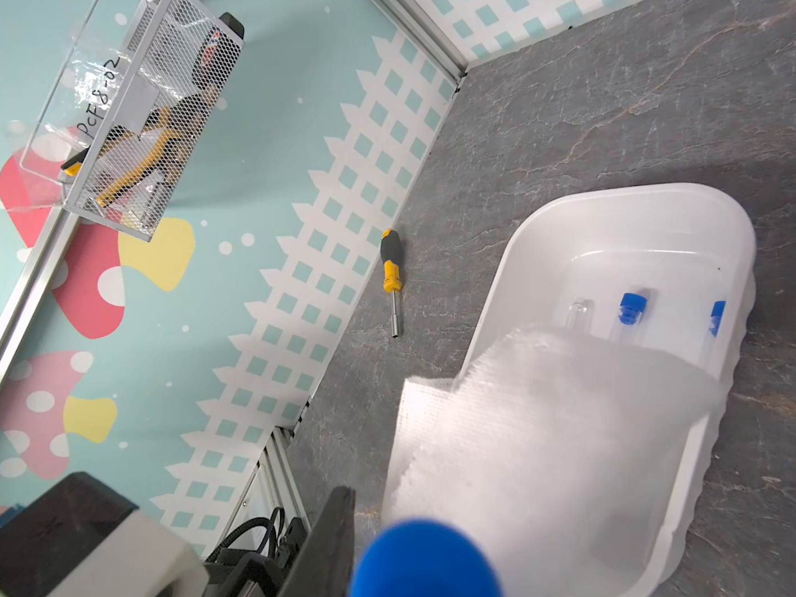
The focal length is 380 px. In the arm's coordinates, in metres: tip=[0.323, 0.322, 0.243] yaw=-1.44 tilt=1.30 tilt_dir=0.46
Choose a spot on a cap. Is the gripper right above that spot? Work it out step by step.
Cap: at (427, 582)
Where the gripper would land: (655, 574)
Error right in the picture ~ 0.022 m (as if seen from straight overhead; perspective puts the point's pixel left of the landing spot)
Error up in the picture ~ -0.014 m
Picture right, in the arm's axes = (cos(yaw), sin(yaw)) = (cos(-1.44), sin(-1.44)) = (0.130, -0.991)
Picture up, in the arm's axes = (-sin(yaw), cos(yaw)) = (0.991, 0.130)
Move = error right * picture right + error up * picture up = 0.022 * (0.130, -0.991) + (-0.014) * (0.991, 0.130) = (-0.011, -0.024) m
Goal = tip + move = (0.323, 0.322) + (-0.011, -0.024) = (0.312, 0.298) m
Distance to move = sqrt((-0.011)**2 + (-0.024)**2) = 0.026 m
Lined up (within 0.02 m)? 0.026 >= 0.02, so no
